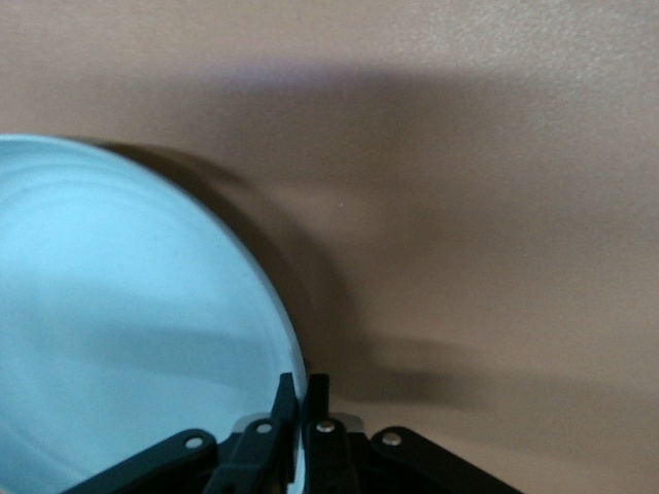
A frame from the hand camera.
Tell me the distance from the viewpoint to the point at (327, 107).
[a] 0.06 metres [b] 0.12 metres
b
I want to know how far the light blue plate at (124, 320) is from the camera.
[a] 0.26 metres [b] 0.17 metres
b
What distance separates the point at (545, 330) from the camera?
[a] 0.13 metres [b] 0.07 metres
a
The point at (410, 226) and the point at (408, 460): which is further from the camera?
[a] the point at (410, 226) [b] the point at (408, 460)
a
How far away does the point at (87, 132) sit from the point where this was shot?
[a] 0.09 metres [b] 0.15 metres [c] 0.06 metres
b
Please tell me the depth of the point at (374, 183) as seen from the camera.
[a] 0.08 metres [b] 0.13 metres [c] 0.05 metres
b
